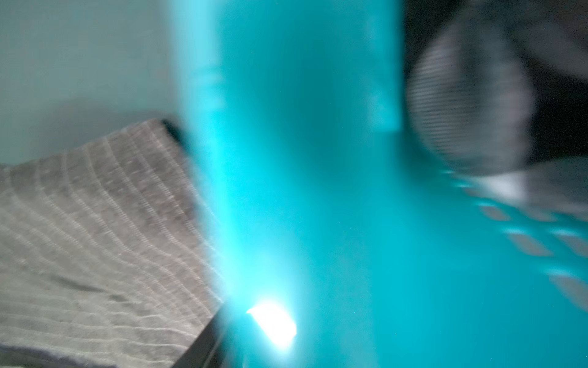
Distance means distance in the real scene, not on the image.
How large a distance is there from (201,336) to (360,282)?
0.308ft

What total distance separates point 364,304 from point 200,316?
11.4 centimetres

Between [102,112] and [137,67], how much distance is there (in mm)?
42

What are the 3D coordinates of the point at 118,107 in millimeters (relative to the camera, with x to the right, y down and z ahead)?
(-122, -46, 140)

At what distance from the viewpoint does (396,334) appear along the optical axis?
0.213ft

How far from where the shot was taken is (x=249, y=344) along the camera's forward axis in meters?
0.103

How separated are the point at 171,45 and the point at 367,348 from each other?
0.218 meters

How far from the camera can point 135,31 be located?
0.130 metres

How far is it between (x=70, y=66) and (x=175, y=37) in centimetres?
8.8

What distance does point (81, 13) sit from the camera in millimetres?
137

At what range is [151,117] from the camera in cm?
13.5

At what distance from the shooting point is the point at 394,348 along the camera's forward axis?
6.1cm

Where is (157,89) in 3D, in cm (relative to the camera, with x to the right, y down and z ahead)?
(-9.0, -5.4, 13.3)

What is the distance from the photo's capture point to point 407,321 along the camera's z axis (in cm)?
12.4

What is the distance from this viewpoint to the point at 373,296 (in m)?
0.126

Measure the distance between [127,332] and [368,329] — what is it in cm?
17.7

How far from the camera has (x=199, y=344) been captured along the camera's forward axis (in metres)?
0.062

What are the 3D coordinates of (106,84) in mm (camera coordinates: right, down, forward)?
(-130, -61, 140)
